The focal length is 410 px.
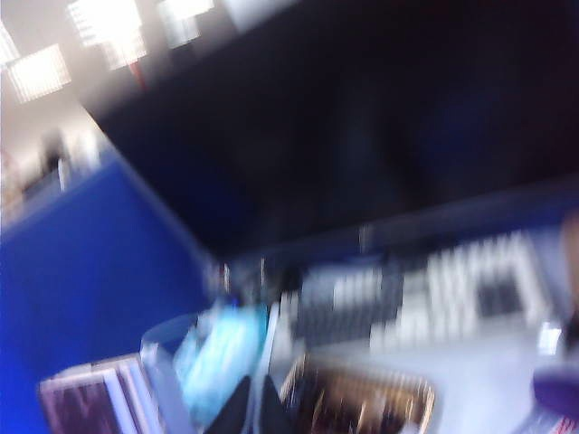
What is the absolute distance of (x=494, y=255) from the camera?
60.6 centimetres

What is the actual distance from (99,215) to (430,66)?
0.64m

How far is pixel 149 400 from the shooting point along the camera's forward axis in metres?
0.44

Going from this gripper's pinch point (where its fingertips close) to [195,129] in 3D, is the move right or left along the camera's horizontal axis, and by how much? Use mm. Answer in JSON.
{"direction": "left", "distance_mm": 131}

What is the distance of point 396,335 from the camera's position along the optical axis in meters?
0.60

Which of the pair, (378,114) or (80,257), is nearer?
(378,114)

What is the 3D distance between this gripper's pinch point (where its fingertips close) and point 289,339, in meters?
0.64

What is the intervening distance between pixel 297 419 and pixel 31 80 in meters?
2.41

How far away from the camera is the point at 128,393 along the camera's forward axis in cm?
43.7

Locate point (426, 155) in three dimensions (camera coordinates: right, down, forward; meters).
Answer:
(0.158, -0.073, 0.494)

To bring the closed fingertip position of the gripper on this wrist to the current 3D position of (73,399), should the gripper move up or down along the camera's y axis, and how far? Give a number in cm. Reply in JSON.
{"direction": "down", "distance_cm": 16.7}

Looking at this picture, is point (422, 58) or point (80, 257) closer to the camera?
point (422, 58)

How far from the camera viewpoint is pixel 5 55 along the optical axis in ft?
7.26

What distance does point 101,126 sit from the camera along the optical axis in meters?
0.64

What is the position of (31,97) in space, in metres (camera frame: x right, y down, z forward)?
(-1.448, -0.652, 2.269)

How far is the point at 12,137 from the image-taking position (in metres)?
2.37

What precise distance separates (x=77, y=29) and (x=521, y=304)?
7.488ft

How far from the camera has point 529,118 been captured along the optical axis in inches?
17.14

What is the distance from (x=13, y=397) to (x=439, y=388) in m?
0.64

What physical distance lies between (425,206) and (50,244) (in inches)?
24.36

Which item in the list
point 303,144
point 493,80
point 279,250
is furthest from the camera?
point 279,250

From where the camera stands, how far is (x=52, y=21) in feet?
6.75

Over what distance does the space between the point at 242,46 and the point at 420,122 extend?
22.6 cm

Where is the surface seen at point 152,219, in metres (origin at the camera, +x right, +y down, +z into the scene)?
(-0.300, 0.008, 0.870)

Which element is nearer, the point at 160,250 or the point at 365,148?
the point at 365,148

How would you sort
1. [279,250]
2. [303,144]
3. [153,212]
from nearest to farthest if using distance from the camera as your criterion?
[303,144] → [279,250] → [153,212]

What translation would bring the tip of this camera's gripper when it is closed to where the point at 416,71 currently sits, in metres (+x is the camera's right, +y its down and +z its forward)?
(0.139, -0.191, 0.345)
